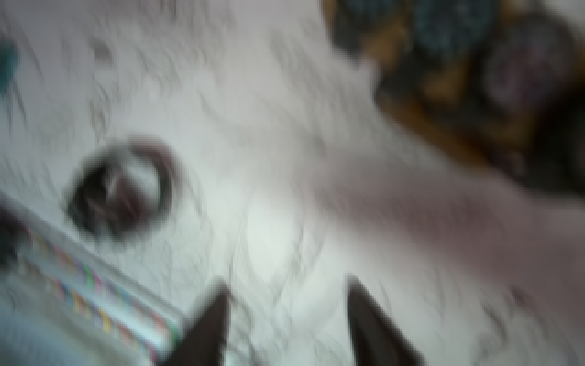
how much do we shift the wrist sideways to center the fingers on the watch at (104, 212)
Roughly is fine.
0.17 m to the left.

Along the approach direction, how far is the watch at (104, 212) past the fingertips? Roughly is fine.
0.09 m.

